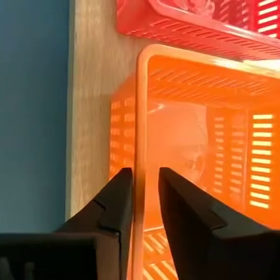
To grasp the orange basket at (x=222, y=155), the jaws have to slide right.
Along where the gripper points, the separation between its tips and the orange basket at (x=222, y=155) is 9.5 cm.
